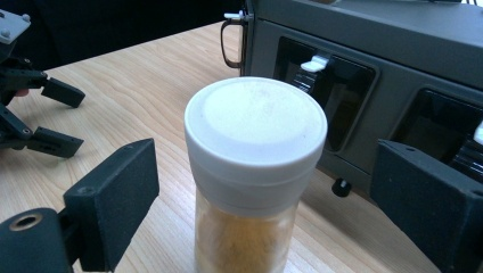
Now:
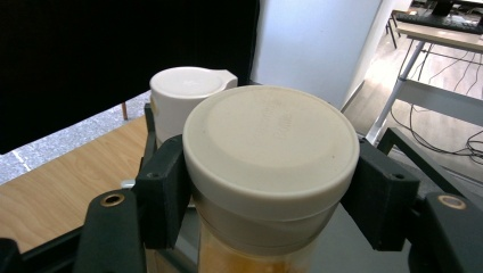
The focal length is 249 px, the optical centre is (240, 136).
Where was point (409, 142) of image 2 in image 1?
out of view
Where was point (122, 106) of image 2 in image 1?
hidden
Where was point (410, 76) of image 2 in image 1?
out of view
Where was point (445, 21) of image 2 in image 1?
out of view
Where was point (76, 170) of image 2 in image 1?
[158, 53]
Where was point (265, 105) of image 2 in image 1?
moved
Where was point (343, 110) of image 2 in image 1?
hidden
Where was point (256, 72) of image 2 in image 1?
hidden
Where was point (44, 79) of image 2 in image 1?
[112, 18]
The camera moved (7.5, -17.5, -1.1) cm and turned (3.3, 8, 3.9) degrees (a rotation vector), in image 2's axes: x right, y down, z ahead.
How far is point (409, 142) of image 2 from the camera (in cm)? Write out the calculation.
In image 1: out of view, so can't triangulate
Depth ≈ 29.5 cm
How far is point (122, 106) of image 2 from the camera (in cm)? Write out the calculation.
In image 1: hidden, so can't triangulate
Depth ≈ 162.4 cm
